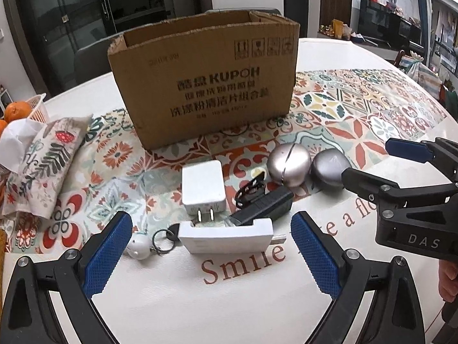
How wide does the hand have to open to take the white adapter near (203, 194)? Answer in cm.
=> Maybe 4 centimeters.
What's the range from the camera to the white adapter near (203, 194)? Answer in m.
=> It's 0.19 meters away.
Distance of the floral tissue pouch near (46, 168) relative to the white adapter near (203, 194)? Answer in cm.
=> It's about 23 centimeters.
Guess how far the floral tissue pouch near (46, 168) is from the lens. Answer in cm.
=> 21 centimeters.
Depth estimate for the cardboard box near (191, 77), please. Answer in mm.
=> Somewhere near 210 millimeters.
